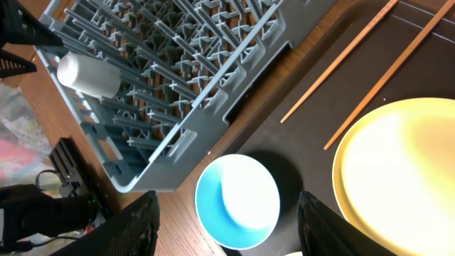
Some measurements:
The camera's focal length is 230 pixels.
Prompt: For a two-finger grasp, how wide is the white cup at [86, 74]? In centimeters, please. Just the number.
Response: 6.5

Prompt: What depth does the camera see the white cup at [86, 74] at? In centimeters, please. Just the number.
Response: 39.1

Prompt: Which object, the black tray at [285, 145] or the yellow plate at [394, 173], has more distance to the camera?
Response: black tray

